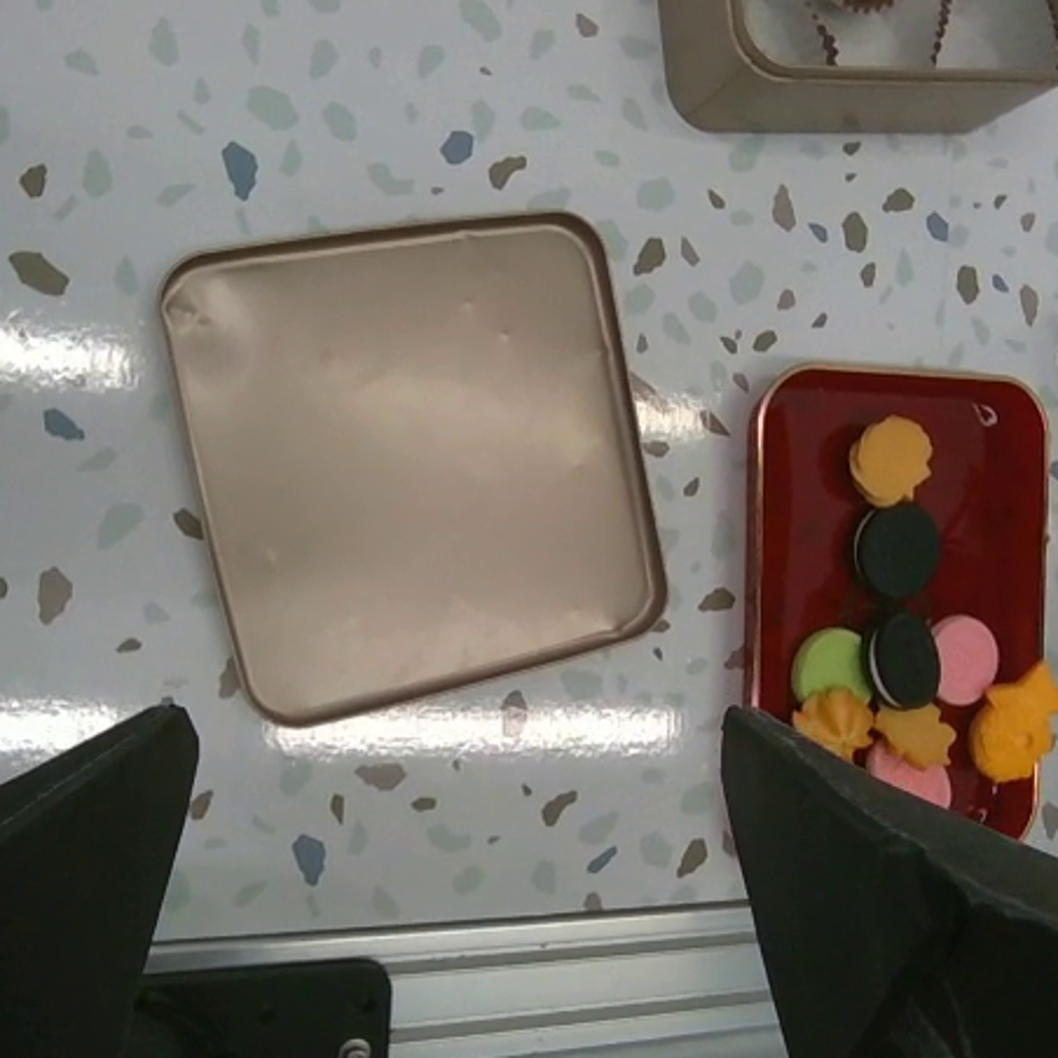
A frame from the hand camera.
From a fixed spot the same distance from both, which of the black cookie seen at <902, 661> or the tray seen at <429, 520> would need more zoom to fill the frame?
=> The black cookie.
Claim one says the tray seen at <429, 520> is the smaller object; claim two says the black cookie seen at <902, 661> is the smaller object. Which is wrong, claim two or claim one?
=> Claim one.
